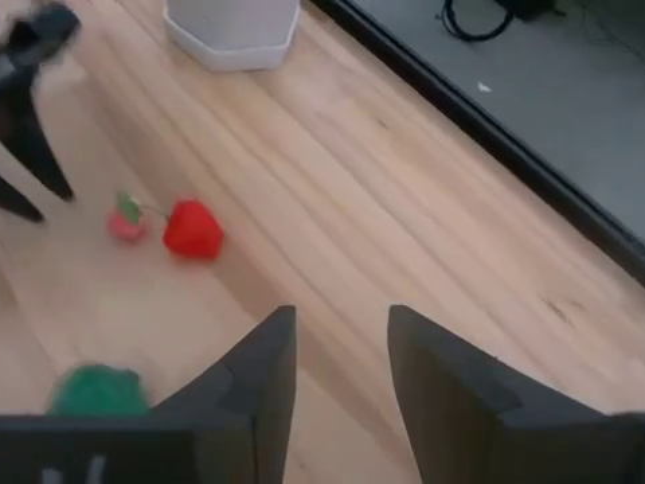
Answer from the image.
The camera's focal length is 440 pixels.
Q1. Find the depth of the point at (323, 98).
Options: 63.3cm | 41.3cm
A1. 41.3cm

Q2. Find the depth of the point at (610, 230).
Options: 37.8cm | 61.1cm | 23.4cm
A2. 37.8cm

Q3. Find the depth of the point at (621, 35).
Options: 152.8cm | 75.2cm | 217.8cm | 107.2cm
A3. 217.8cm

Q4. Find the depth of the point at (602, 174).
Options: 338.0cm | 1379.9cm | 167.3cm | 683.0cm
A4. 167.3cm

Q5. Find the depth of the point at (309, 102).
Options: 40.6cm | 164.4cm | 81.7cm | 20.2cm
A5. 40.6cm

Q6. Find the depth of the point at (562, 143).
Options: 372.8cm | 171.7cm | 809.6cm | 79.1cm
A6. 171.7cm

